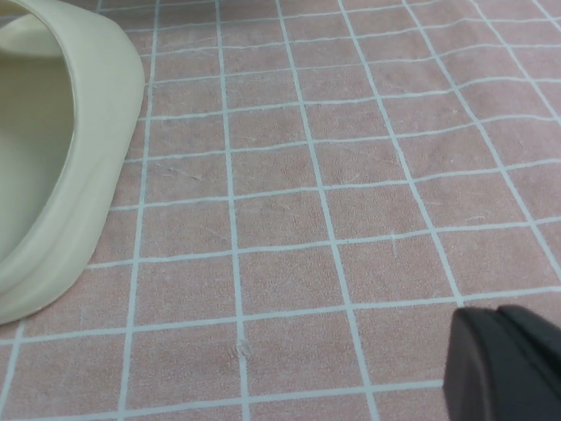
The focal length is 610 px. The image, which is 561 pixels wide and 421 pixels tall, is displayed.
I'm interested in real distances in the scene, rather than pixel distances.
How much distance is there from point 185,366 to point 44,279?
7.4 cm

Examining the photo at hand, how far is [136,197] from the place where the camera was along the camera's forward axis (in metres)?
0.33

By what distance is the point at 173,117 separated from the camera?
1.240 feet

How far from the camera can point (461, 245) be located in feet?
0.96

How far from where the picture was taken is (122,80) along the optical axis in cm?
35.4

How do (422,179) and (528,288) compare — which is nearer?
(528,288)

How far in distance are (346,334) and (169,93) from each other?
8.42 inches

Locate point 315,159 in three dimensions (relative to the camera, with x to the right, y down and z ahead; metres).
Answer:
(0.020, -0.028, 0.343)

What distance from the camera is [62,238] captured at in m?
0.27

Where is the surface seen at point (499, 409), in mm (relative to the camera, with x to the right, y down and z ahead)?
(30, 27, 85)

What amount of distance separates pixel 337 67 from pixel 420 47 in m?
0.06

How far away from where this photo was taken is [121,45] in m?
0.38

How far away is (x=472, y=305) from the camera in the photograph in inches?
10.59

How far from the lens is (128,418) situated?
233 millimetres

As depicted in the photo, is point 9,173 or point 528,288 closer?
point 528,288

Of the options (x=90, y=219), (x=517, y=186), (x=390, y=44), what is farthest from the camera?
(x=390, y=44)

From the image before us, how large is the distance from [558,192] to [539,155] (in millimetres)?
30

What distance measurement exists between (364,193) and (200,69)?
0.16 m

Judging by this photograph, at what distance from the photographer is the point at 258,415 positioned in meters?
0.23

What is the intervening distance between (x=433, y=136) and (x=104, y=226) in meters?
0.19

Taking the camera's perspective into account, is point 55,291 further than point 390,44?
No

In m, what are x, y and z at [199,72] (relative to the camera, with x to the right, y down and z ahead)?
(-0.055, -0.094, 0.414)

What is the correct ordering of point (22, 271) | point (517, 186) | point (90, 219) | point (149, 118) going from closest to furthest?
1. point (22, 271)
2. point (90, 219)
3. point (517, 186)
4. point (149, 118)
